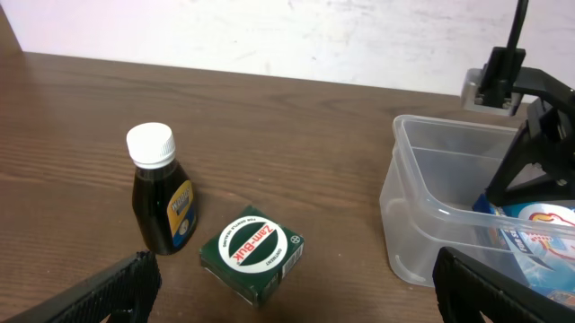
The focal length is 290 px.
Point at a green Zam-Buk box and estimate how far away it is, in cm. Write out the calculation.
Location: (250, 255)
Opposite edges: (226, 283), (274, 223)
Apparent span = sqrt((274 - 226)^2 + (283 - 223)^2) = 77 px
Real span ≈ 6.2 cm
Depth = focal length * real span / apparent span = 290 * 6.2 / 77 = 23.4 cm
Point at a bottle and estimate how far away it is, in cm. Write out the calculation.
Location: (163, 194)
Opposite edges: (132, 193), (190, 182)
Apparent span = sqrt((190 - 132)^2 + (193 - 182)^2) = 59 px
Real span ≈ 4.4 cm
Depth = focal length * real span / apparent span = 290 * 4.4 / 59 = 21.6 cm
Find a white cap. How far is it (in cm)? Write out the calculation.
Location: (148, 137)
Opposite edges: (128, 145), (174, 145)
Apparent span = 174 - 128 = 46 px
Real span ≈ 3.0 cm
Depth = focal length * real span / apparent span = 290 * 3.0 / 46 = 18.9 cm
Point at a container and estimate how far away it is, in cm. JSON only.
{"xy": [447, 152], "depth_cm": 30.5}
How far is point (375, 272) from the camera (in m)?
0.258
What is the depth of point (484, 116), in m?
0.529
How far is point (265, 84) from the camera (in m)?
0.554
